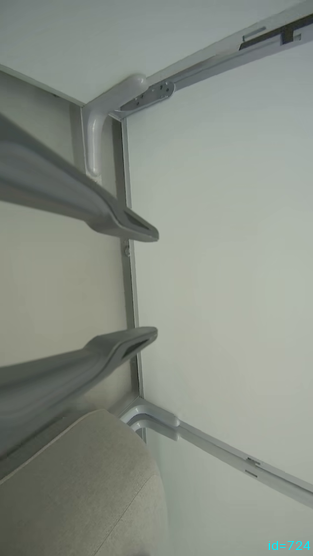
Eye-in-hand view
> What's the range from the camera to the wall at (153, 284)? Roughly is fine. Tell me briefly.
Somewhere near 65 centimetres.
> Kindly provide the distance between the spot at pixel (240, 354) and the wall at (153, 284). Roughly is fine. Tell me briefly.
They're about 30 centimetres apart.
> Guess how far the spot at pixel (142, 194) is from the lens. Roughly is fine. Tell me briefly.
60 centimetres from the camera.
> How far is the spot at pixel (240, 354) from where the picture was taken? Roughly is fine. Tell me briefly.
I'd say 53 centimetres.
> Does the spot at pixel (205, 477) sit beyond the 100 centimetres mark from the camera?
No
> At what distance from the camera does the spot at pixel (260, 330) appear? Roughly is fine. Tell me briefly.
It's 49 centimetres away.
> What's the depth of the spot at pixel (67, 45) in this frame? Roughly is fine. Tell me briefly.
It's about 30 centimetres away.
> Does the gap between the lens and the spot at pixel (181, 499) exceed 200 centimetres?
No
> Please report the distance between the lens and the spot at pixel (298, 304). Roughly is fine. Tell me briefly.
Around 43 centimetres.
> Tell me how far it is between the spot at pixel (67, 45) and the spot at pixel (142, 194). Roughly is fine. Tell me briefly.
Somewhere around 33 centimetres.
